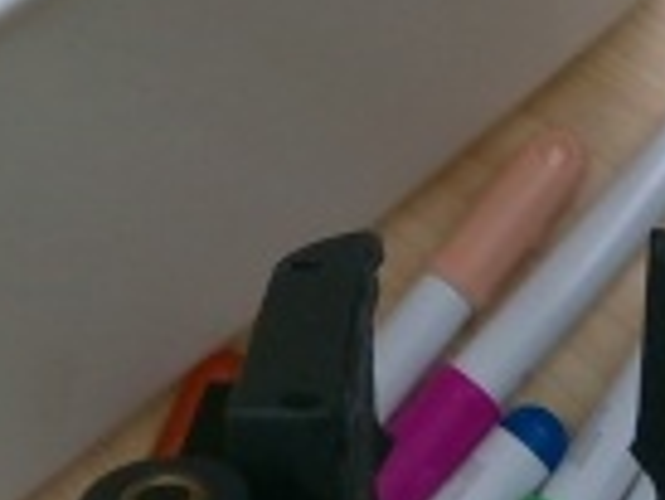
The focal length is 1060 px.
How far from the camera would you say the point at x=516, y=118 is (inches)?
Approx. 10.0 inches
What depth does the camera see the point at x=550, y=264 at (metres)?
Approx. 0.229 metres
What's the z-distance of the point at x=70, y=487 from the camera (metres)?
Approx. 0.240 metres
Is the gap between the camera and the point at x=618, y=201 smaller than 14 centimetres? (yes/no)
No
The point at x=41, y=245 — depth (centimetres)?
Approx. 14.9 centimetres
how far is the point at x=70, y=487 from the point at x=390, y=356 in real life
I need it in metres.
Approx. 0.078 metres
